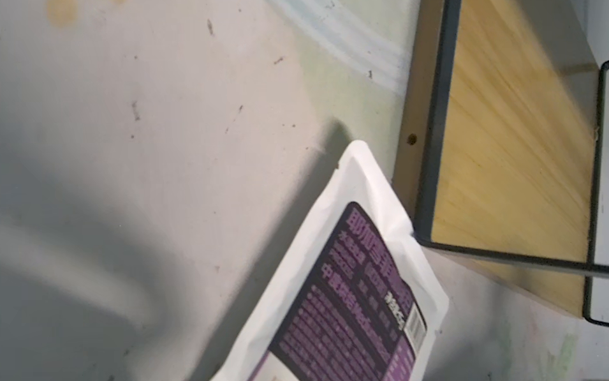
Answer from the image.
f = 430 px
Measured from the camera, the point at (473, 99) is 22.3 cm away.
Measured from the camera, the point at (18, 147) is 7.7 cm away.
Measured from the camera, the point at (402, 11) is 19.1 cm away.
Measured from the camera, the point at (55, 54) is 8.1 cm away.
